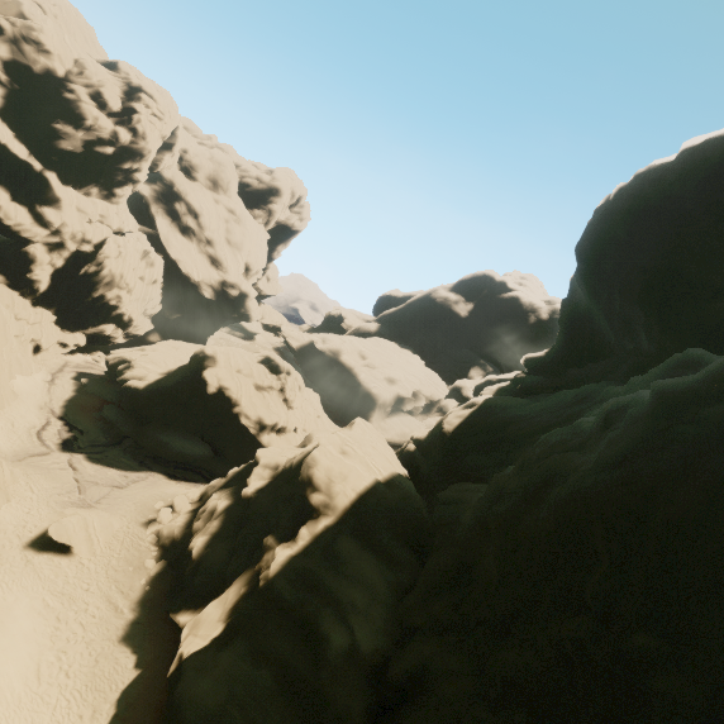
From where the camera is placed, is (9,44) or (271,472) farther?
(9,44)

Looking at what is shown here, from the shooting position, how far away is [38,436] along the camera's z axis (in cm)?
3468

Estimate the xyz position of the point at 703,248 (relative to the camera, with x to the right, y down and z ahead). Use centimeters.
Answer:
(2400, -803, 2864)

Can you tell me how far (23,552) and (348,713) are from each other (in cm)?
2068

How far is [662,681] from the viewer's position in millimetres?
11058

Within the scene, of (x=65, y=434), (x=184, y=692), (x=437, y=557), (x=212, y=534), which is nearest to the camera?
(x=184, y=692)

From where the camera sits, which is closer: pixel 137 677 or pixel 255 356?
pixel 137 677

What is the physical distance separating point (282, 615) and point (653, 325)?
32.3 meters

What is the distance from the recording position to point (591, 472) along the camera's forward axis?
1331cm

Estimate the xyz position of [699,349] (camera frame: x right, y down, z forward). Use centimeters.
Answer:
(1879, -71, 2286)

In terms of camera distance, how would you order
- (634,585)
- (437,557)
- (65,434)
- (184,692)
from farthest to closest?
1. (65,434)
2. (437,557)
3. (184,692)
4. (634,585)

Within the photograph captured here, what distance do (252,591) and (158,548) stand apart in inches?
391

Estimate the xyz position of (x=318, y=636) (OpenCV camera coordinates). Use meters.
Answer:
(-2.05, 12.65, 19.15)

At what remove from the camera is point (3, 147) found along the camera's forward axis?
43529mm

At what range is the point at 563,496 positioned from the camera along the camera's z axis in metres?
13.5

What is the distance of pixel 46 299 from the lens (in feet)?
158

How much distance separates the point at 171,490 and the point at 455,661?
26.4 metres

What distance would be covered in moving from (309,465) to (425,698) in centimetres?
1396

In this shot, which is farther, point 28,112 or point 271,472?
point 28,112

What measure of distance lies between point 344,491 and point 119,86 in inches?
2413

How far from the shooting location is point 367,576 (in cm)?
2232

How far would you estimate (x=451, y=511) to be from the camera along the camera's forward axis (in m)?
25.6

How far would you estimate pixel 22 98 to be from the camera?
1846 inches
